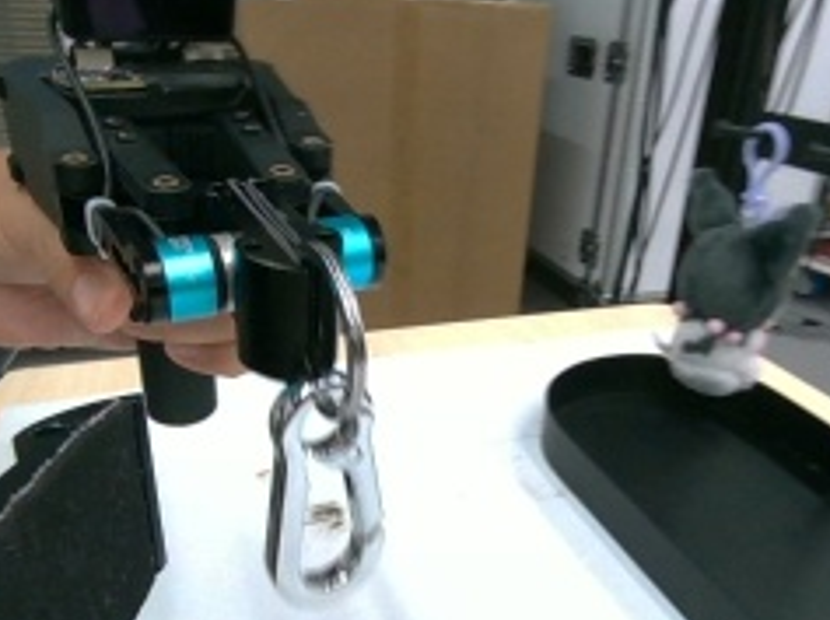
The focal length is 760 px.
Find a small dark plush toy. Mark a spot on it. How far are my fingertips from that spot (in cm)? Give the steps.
Where the fingertips would meet: pixel (497, 435), depth ≈ 11.2 cm
Small dark plush toy: pixel (733, 278), depth ≈ 43.3 cm
Ahead = object depth − fingertip depth = 43.3 − 11.2 = 32.1 cm
Right of the fingertips ≈ 16.0 cm
Down from the fingertips ≈ -7.1 cm
Total distance = √(ahead² + right² + down²) = √(32.1² + 16.0² + (-7.1)²) = 36.6 cm
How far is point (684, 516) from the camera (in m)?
0.406
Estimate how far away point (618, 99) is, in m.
2.143
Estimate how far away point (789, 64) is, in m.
1.480
